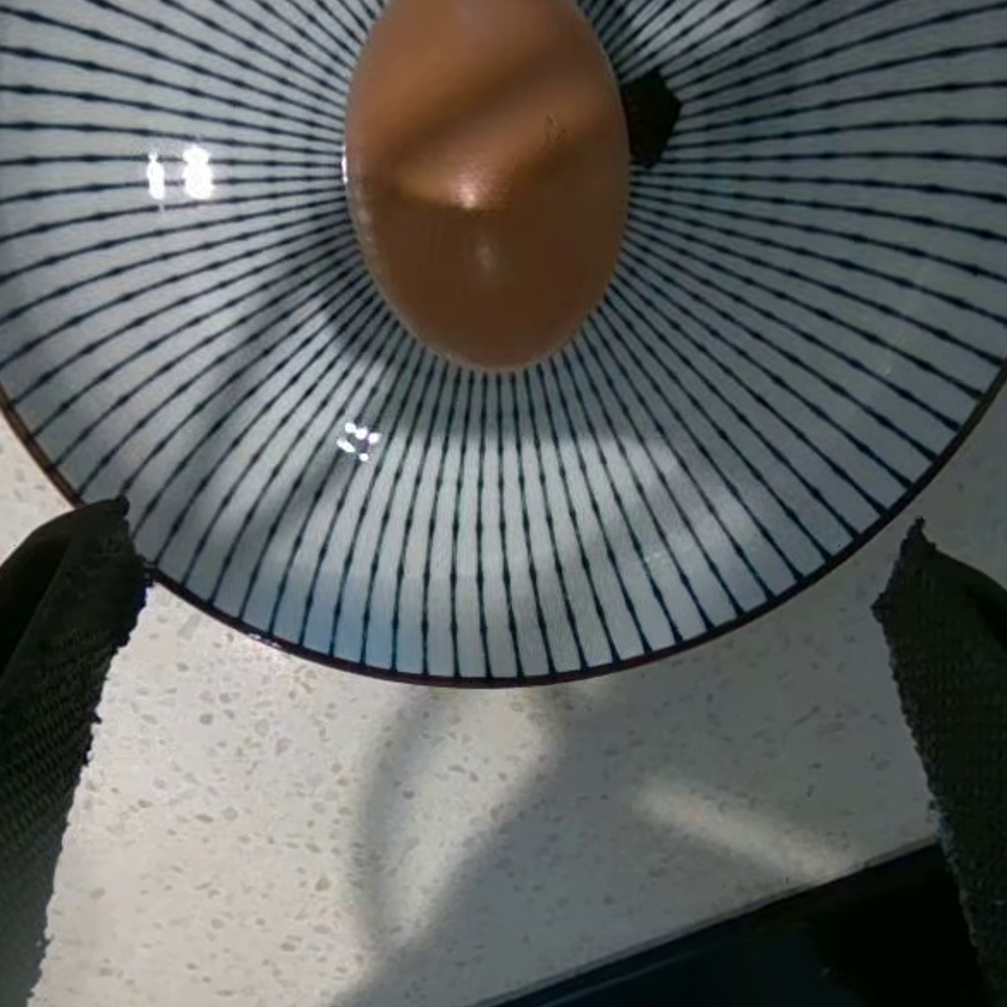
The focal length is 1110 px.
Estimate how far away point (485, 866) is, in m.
0.281
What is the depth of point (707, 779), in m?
0.269
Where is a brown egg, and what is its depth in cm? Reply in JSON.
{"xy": [488, 140], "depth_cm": 15.4}
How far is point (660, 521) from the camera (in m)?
0.220
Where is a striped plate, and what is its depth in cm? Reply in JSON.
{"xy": [457, 526], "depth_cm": 22.1}
